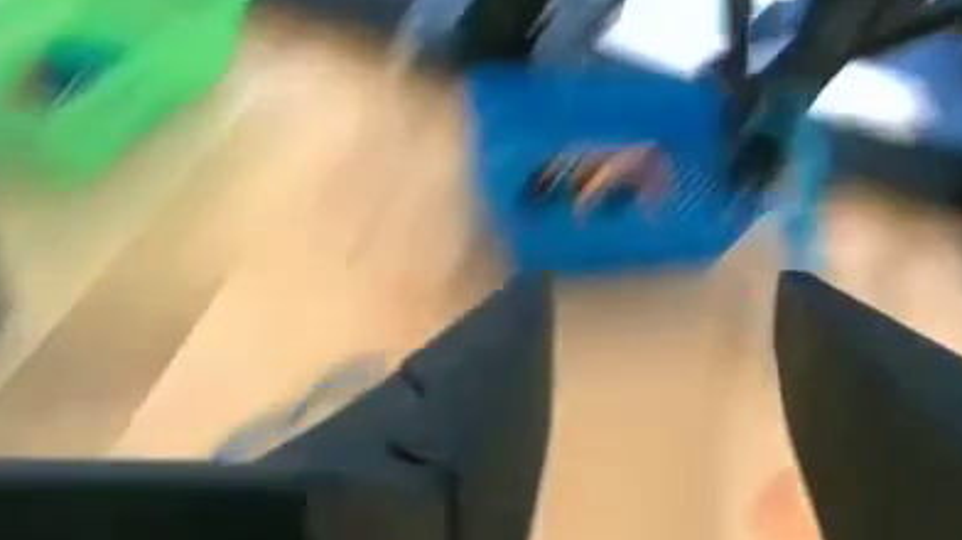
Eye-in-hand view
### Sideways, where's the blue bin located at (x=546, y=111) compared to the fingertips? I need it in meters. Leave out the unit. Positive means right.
-0.036

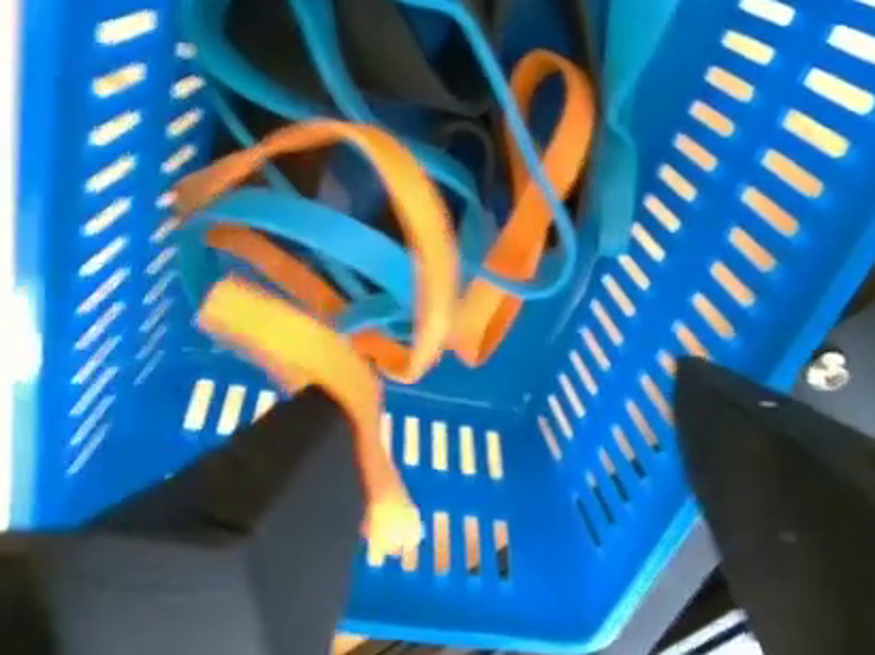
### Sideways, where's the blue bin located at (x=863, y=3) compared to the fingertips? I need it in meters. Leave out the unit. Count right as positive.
+0.049

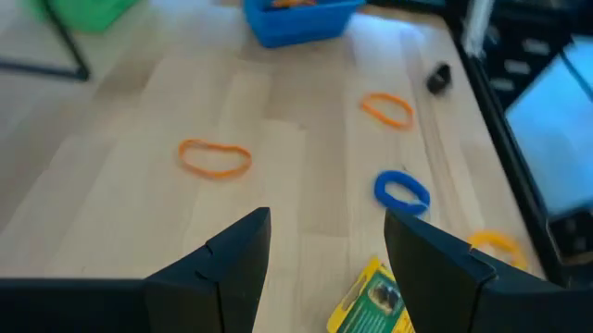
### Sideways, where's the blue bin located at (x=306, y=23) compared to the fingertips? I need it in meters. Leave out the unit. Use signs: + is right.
-0.002

